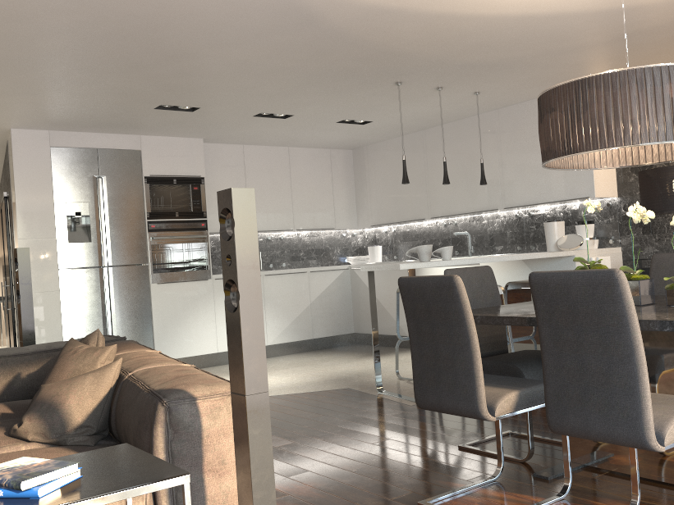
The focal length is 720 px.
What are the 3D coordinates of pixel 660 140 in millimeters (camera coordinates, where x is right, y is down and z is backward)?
(1244, -432, -2704)

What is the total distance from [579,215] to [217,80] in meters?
3.67

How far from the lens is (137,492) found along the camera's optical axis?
5.54 ft

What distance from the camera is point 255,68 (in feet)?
17.5

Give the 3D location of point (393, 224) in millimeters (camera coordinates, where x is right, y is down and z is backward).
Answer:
(703, -351, -8910)

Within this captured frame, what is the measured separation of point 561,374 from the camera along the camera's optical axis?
236cm

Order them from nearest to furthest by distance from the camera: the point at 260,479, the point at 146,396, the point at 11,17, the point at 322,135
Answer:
the point at 260,479 < the point at 146,396 < the point at 11,17 < the point at 322,135

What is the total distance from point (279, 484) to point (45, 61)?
3.22 meters

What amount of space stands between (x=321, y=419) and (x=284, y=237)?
457 centimetres

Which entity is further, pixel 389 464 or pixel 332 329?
pixel 332 329

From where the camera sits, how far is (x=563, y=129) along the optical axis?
293 cm

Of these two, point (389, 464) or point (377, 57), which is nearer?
point (389, 464)

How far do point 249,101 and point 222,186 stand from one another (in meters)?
2.17

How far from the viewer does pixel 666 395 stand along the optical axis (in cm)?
248

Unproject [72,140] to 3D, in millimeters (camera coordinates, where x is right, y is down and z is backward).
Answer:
(-2571, -1094, -7237)

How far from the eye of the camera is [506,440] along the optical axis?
3908mm

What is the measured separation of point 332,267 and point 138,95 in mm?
3613

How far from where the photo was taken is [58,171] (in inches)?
282

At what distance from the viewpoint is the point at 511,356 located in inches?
146

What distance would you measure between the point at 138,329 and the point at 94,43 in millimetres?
3636

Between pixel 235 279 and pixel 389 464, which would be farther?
pixel 389 464

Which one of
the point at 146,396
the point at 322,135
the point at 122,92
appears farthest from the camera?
the point at 322,135

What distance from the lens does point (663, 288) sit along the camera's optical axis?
12.9ft
